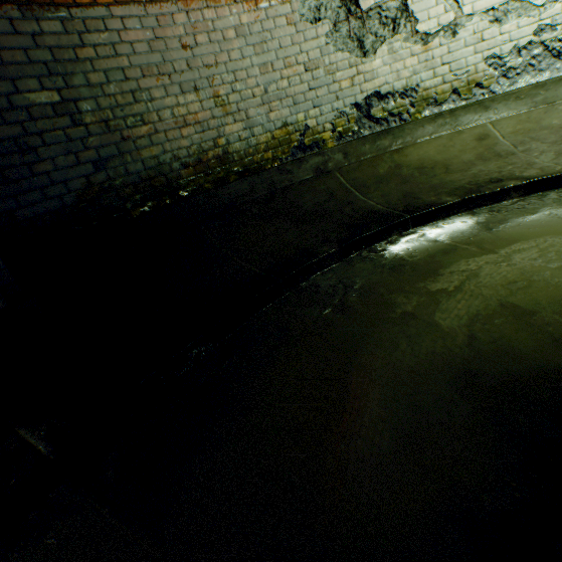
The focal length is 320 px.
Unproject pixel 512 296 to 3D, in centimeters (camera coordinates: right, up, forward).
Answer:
(107, -7, 154)

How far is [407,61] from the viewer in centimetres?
348

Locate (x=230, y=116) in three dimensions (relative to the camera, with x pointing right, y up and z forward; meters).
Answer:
(-0.53, 1.73, 3.28)

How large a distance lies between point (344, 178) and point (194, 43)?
1985mm

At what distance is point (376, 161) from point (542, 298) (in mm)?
2589

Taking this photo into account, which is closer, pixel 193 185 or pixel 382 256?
pixel 382 256

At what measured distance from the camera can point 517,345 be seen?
127cm

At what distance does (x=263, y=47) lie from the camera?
127 inches

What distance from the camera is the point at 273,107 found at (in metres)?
3.45

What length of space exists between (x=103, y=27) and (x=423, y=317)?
10.7ft

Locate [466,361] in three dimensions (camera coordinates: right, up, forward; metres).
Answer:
(0.71, -0.30, 1.27)

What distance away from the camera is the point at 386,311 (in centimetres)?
171

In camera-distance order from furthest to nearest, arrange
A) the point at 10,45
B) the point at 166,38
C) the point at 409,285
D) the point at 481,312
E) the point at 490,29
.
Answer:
the point at 490,29
the point at 166,38
the point at 10,45
the point at 409,285
the point at 481,312

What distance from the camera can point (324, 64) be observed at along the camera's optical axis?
3.45m

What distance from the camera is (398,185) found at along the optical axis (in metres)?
3.26

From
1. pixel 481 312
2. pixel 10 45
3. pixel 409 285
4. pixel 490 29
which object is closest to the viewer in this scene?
pixel 481 312

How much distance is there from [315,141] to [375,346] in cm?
295

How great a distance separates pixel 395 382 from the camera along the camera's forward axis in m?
1.27

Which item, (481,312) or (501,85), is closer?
(481,312)

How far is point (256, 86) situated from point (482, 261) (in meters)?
2.81

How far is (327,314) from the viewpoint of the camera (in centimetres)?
185

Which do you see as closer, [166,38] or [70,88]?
[70,88]

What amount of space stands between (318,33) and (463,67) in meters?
1.62
